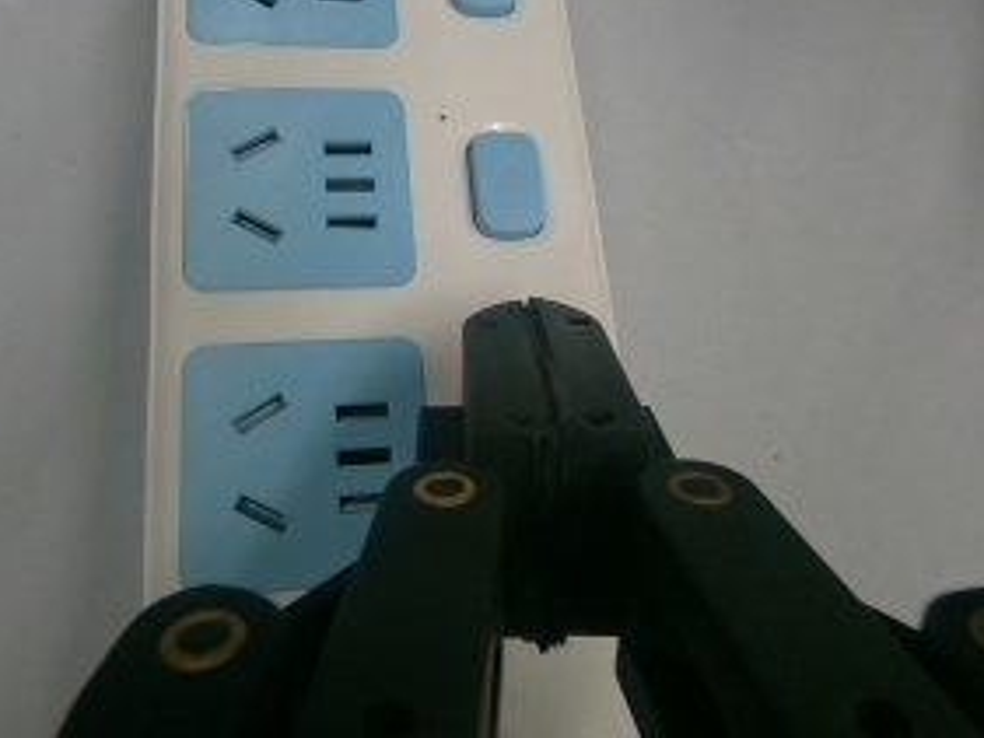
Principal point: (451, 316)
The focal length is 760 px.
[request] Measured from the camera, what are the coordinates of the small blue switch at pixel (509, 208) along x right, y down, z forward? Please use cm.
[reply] (0.9, -1.7, 11.9)
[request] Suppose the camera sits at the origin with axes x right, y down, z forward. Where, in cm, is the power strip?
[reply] (-1.2, -2.0, 11.7)
